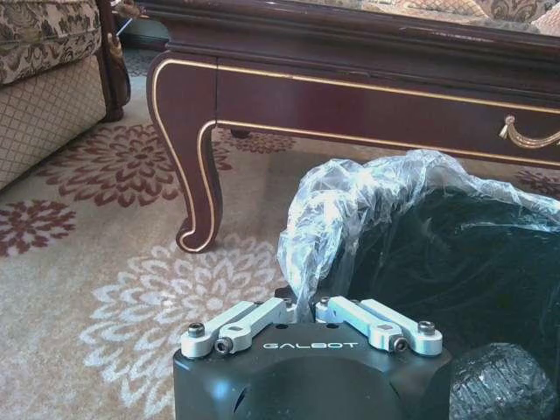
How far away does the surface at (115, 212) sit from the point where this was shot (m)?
0.863
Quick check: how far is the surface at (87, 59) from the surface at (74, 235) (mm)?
610
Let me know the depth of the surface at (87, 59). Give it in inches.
41.4
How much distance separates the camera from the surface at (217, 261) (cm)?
76.1
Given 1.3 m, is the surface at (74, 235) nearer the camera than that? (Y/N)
Y.
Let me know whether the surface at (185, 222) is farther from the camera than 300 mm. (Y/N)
Y.
